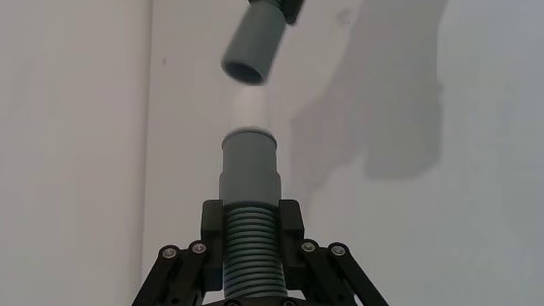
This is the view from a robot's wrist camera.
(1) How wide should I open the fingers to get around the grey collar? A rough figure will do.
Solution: 23 millimeters
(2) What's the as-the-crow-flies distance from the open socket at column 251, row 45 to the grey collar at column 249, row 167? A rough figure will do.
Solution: 69 millimeters
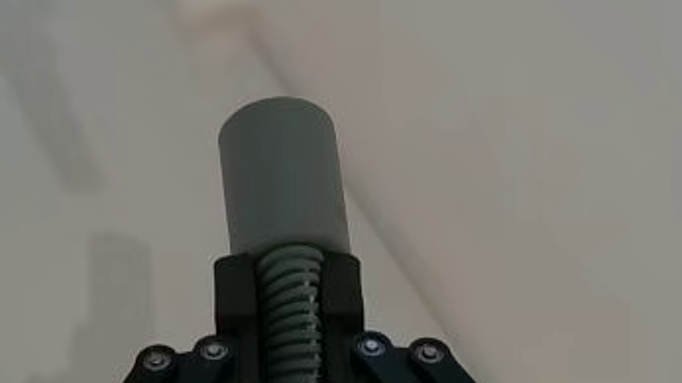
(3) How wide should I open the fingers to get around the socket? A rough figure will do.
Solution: 26 millimeters
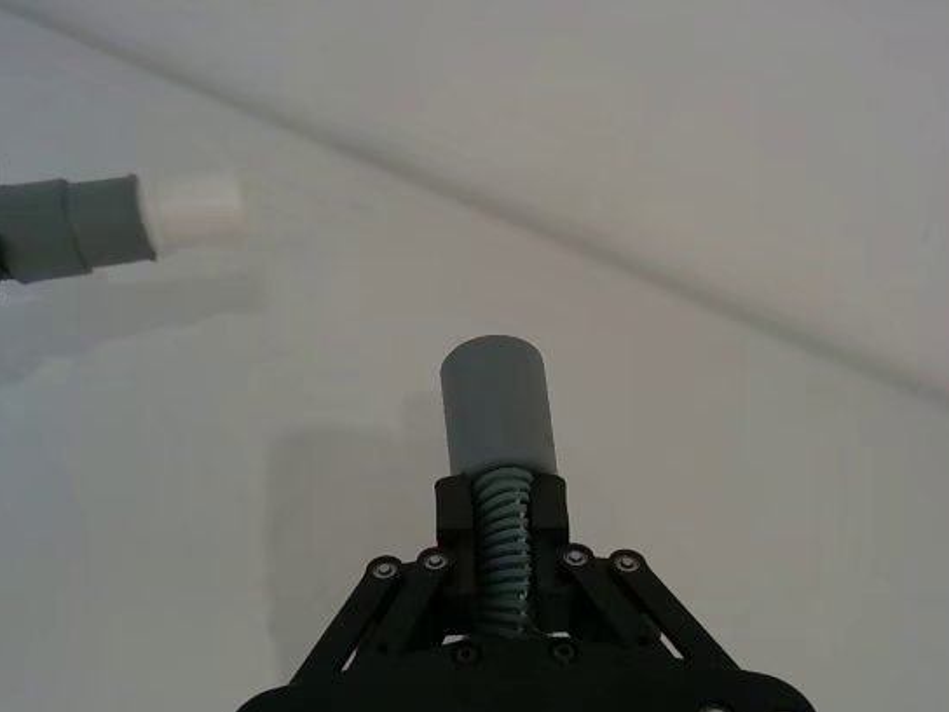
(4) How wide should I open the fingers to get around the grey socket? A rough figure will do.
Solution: 26 millimeters
